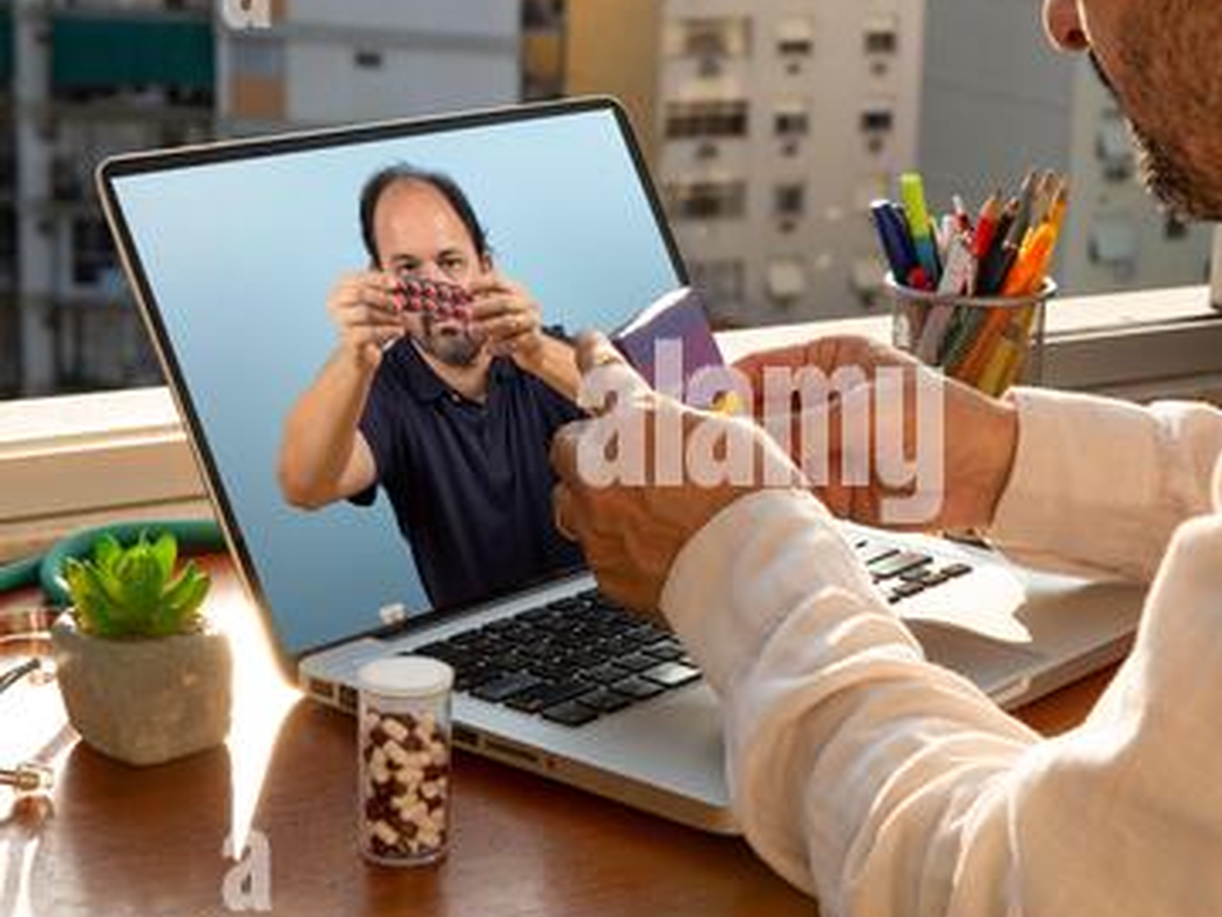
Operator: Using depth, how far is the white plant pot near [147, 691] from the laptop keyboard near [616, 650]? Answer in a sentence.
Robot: The straight-line distance between the white plant pot near [147, 691] and the laptop keyboard near [616, 650] is 0.22 metres.
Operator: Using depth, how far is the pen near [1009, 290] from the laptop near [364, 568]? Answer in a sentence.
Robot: The straight-line distance between the pen near [1009, 290] and the laptop near [364, 568] is 0.42 metres.
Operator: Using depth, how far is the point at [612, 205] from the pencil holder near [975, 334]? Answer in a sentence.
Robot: The straight-line distance between the point at [612, 205] and the pencil holder near [975, 334] is 0.21 metres.
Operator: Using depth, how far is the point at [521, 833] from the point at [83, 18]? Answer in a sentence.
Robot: The straight-line distance between the point at [521, 833] and the point at [83, 18] is 1.03 metres.
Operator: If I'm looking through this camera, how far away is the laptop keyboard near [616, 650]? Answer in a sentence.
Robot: The range from the camera to the laptop keyboard near [616, 650] is 1.63 metres.
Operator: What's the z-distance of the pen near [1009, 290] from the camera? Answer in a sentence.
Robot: The camera sees the pen near [1009, 290] at a depth of 1.89 metres.
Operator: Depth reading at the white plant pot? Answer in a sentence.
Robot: Looking through the camera, the white plant pot is about 1.52 metres away.
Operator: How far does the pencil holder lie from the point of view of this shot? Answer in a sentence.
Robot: The distance between the lens and the pencil holder is 1.88 metres.
